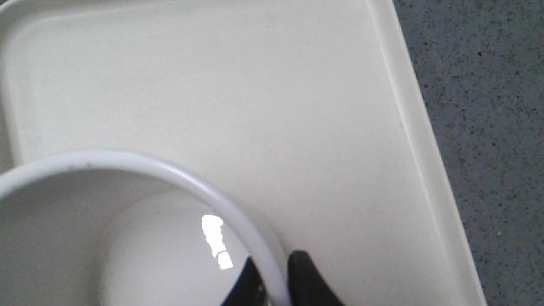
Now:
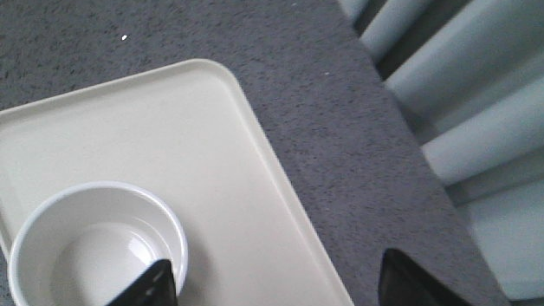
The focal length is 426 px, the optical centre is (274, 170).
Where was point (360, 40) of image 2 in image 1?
out of view
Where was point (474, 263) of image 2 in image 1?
out of view
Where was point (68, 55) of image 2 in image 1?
out of view
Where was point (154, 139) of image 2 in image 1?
[247, 71]
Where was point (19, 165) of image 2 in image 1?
[47, 77]
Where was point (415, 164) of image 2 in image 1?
out of view
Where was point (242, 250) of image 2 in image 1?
[348, 273]
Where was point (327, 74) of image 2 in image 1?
[538, 9]
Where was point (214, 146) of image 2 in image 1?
[335, 99]
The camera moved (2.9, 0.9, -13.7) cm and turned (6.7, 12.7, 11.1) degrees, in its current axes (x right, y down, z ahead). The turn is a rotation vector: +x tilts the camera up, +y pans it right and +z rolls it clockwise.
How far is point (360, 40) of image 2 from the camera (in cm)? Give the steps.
Match in image 1: out of view, so can't triangulate
Estimated depth ≈ 48.6 cm
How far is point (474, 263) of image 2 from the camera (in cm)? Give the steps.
Match in image 1: out of view, so can't triangulate
Estimated depth ≈ 43.4 cm
